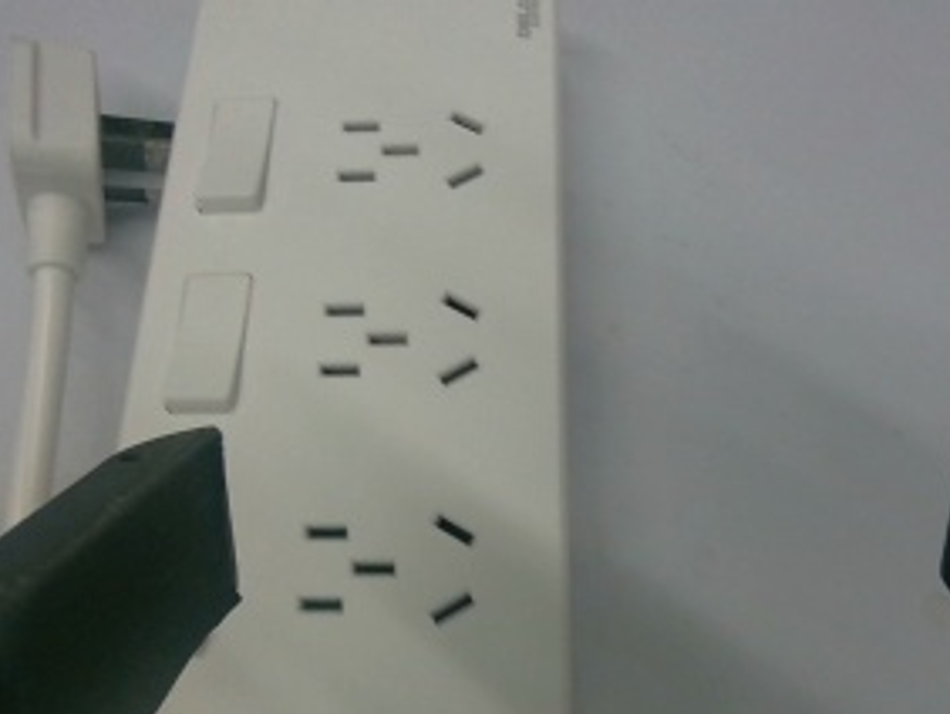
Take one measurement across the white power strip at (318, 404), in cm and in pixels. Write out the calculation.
Actual span ≈ 8.2 cm
Opposite edges: (129, 404), (560, 404)
Apparent span = 560 − 129 = 431 px
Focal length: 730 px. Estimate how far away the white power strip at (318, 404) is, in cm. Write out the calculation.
Depth = focal length × actual span ÷ apparent span = 730 × 8.2 ÷ 431 = 13.9 cm
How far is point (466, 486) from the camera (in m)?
0.131
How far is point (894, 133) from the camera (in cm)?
18.1
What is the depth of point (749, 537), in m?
0.150
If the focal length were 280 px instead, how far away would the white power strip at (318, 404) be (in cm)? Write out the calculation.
Depth = focal length × actual span ÷ apparent span = 280 × 8.2 ÷ 431 = 5.3 cm
